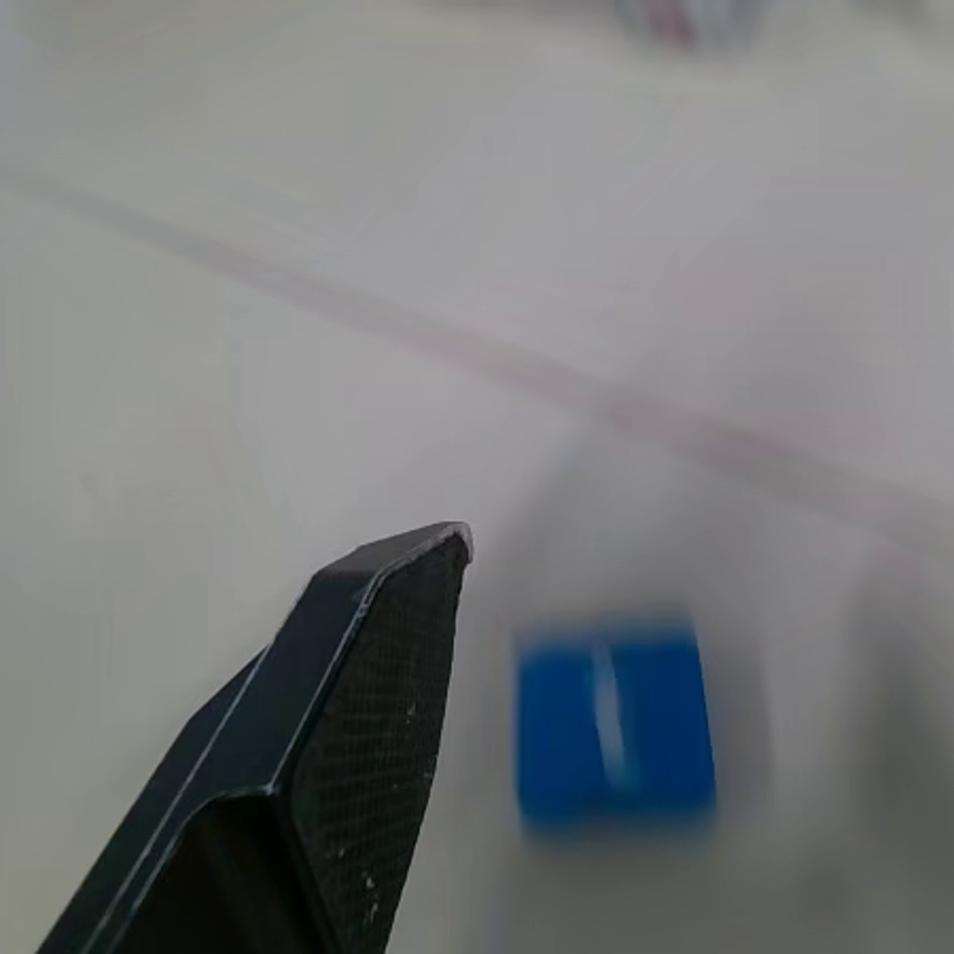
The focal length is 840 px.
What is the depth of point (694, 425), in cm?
17.2
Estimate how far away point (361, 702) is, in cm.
6.8
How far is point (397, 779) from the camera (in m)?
0.076
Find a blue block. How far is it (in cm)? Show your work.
Location: (611, 719)
Endpoints: (517, 732), (707, 717)
Size in the image = √((707 - 517)² + (732 - 717)²) = 191 px
Physical size ≈ 2.7 cm
Depth = focal length · physical size / size in the image = 840 · 2.7 / 191 = 11.9 cm
